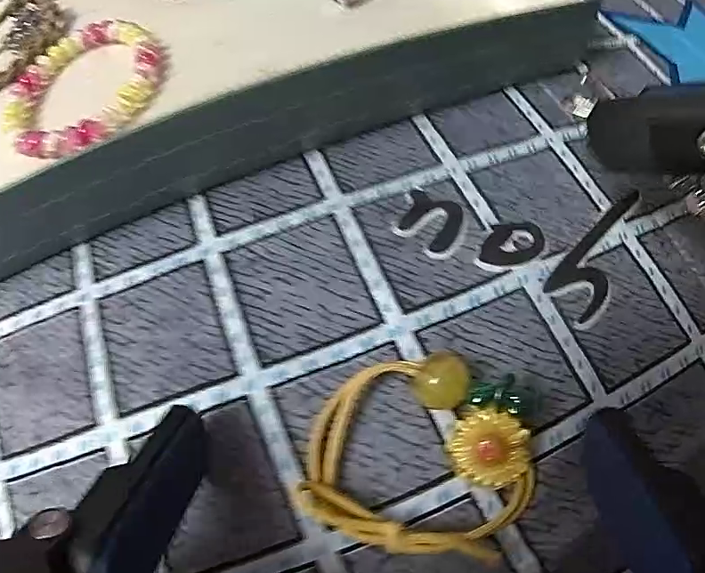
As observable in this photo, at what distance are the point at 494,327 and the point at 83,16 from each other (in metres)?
0.229

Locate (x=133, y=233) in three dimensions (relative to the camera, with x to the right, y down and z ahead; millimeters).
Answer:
(-67, -15, 157)

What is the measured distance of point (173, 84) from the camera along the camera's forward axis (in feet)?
0.612

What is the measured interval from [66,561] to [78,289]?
0.318ft

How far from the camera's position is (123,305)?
145 mm

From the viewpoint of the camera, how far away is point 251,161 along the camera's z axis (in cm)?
16.3

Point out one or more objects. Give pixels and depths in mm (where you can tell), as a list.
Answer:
- checked grey cloth (299, 297): 146 mm
- grey tray (210, 155): 152 mm
- yellow sunflower hair tie (433, 457)

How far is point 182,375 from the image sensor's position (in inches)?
5.27

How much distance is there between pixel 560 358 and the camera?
0.449ft

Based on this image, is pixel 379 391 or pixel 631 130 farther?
pixel 379 391

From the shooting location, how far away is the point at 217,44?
0.199m

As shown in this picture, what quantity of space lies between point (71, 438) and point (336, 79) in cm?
12.2

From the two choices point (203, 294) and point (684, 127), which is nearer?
point (684, 127)

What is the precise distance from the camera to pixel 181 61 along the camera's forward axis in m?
0.193

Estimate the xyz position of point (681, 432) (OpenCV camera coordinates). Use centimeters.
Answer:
(8.7, 4.0, 12.5)

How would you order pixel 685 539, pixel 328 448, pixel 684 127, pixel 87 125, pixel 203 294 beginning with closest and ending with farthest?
pixel 685 539
pixel 684 127
pixel 328 448
pixel 203 294
pixel 87 125

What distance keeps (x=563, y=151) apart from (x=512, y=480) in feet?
0.370

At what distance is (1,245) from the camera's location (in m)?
0.137
